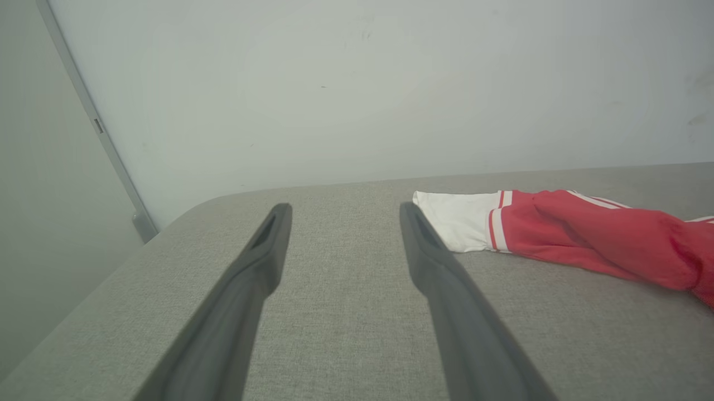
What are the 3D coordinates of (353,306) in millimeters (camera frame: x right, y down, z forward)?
(0, 107, 255)

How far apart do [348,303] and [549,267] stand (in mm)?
200

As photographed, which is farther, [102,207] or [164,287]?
[102,207]

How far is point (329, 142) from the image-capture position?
0.69m

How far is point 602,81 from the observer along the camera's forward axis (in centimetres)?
57.0

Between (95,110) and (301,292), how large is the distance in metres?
0.81

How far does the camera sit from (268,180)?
0.75m

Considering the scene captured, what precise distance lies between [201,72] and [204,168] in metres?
0.26

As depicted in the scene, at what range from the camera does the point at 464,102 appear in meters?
0.62

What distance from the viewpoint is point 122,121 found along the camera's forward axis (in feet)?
2.32

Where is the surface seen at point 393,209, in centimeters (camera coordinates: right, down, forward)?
(5.8, 2.4, 40.1)

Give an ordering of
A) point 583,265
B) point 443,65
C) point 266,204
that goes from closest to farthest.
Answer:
point 583,265
point 266,204
point 443,65

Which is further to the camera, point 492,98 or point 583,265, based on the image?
point 492,98

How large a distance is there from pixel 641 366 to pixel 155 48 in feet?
3.03

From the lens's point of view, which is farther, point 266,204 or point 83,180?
point 83,180

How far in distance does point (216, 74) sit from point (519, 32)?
0.67 meters

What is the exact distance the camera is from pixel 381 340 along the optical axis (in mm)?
224

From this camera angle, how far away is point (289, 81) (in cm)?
62.9

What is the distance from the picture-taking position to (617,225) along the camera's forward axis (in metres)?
0.23

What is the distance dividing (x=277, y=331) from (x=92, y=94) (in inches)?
33.11

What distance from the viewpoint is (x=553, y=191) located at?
0.36 metres

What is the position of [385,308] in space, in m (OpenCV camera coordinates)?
(0.028, 0.107, 0.249)

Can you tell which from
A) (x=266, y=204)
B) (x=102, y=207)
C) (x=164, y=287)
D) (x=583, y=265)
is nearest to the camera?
(x=583, y=265)
